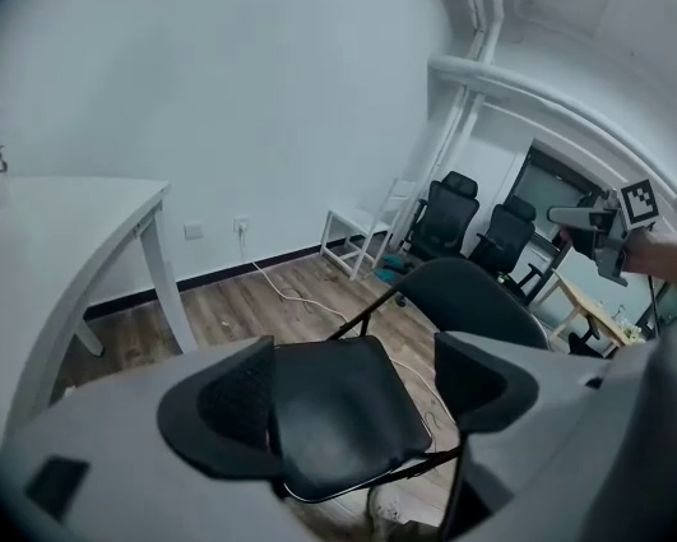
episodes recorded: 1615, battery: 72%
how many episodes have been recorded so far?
1615 episodes

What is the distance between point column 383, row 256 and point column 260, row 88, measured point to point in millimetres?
1751 millimetres

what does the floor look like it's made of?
wood or wood-look planks

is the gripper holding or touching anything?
it doesn't seem to be gripping anything, though a black folding chair is right in front of its open jaws.

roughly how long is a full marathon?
about 42 km

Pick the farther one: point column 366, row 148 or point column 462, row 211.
Point column 462, row 211

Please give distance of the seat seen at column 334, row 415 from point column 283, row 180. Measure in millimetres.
1097 millimetres

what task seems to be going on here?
maybe moving or adjusting a folding chair

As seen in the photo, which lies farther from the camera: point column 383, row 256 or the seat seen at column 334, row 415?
Point column 383, row 256

